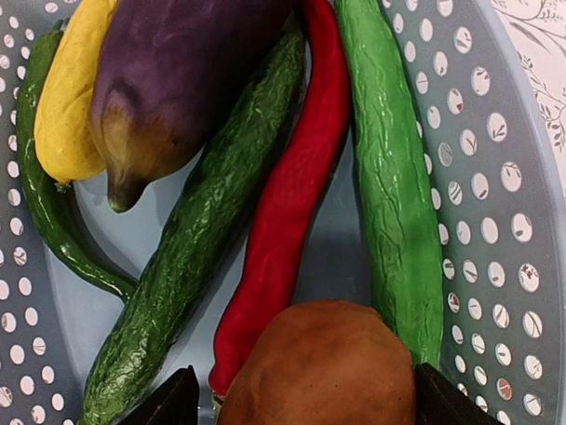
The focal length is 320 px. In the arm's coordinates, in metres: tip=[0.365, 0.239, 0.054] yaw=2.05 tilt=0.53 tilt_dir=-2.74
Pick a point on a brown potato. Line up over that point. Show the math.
Brown potato: at (326, 379)
Going straight down, the gripper lands at: (303, 384)
Error right in the picture ≈ 0.005 m
Error up in the picture ≈ 0.010 m
Picture right, in the arm's axes = (cos(yaw), sin(yaw)) = (cos(2.05), sin(2.05)) = (-0.461, 0.887)
Picture up, in the arm's axes = (-sin(yaw), cos(yaw)) = (-0.887, -0.461)
Move = error right · picture right + error up · picture up = 0.005 · (-0.461, 0.887) + 0.010 · (-0.887, -0.461) = (-0.011, 0.000) m
Target = tip + move = (0.365, 0.239) + (-0.011, 0.000) = (0.354, 0.239) m
Distance to move = √((-0.011)² + 0.000²) = 0.011 m
Lined up before moving (within 0.02 m)? 0.011 < 0.02, so yes
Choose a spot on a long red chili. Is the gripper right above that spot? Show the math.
Long red chili: at (296, 182)
Going straight down, the gripper lands at: (303, 384)
Error right in the picture ≈ 0.000 m
Error up in the picture ≈ 0.070 m
Picture right, in the arm's axes = (cos(yaw), sin(yaw)) = (cos(2.05), sin(2.05)) = (-0.461, 0.887)
Picture up, in the arm's axes = (-sin(yaw), cos(yaw)) = (-0.887, -0.461)
Move = error right · picture right + error up · picture up = 0.000 · (-0.461, 0.887) + 0.070 · (-0.887, -0.461) = (-0.062, -0.032) m
Target = tip + move = (0.365, 0.239) + (-0.062, -0.032) = (0.303, 0.207) m
Distance to move = √((-0.062)² + (-0.032)²) = 0.070 m
Lined up (within 0.02 m)? 0.070 ≥ 0.02, so no
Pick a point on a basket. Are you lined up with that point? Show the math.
Basket: at (509, 347)
Going straight down, the gripper lands at: (303, 384)
Error right in the picture ≈ 0.070 m
Error up in the picture ≈ 0.007 m
Picture right, in the arm's axes = (cos(yaw), sin(yaw)) = (cos(2.05), sin(2.05)) = (-0.461, 0.887)
Picture up, in the arm's axes = (-sin(yaw), cos(yaw)) = (-0.887, -0.461)
Move = error right · picture right + error up · picture up = 0.070 · (-0.461, 0.887) + 0.007 · (-0.887, -0.461) = (-0.038, 0.059) m
Target = tip + move = (0.365, 0.239) + (-0.038, 0.059) = (0.327, 0.298) m
Distance to move = √((-0.038)² + 0.059²) = 0.070 m
Lined up (within 0.02 m)? 0.070 ≥ 0.02, so no
